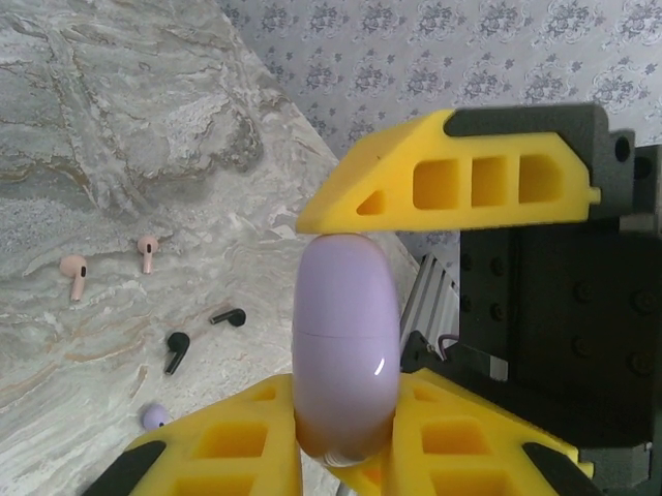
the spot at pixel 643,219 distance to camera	0.105 m
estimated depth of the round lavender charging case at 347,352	0.067 m
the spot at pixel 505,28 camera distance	0.561 m
